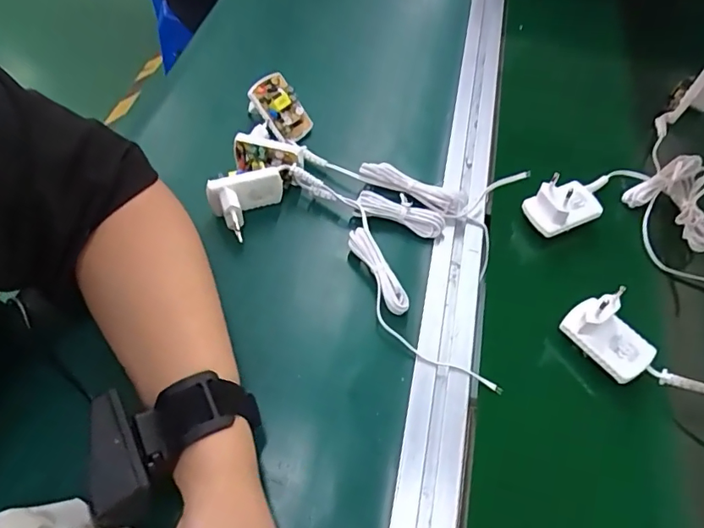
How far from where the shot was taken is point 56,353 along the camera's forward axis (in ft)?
1.069

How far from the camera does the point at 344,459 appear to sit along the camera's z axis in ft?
1.096

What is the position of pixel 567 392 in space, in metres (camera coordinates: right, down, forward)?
(0.173, 0.103, 0.406)

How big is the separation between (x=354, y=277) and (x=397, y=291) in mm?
43

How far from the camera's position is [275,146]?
430 mm

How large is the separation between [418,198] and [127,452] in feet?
0.958

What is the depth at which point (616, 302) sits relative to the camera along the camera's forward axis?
35.8 cm

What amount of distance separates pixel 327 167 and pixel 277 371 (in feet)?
0.626

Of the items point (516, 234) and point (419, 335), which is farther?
point (516, 234)

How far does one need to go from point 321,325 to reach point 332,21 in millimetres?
602

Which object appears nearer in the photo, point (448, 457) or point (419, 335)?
point (448, 457)

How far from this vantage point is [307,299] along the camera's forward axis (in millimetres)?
396

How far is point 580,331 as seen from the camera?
36.7 cm

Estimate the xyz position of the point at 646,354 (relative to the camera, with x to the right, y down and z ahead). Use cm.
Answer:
(21.0, 6.5, 36.0)

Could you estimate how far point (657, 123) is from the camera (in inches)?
21.05

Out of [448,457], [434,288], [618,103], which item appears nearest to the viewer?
[448,457]

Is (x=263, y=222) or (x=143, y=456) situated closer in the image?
(x=143, y=456)

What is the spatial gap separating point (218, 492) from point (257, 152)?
0.277 m

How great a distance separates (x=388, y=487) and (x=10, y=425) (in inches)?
9.34

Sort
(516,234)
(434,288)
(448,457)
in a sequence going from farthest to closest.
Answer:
(516,234), (434,288), (448,457)

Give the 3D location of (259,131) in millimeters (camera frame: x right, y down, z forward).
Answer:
(-83, -118, 452)

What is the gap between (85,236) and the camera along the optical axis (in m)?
0.318

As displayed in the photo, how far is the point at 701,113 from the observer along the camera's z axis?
552 millimetres
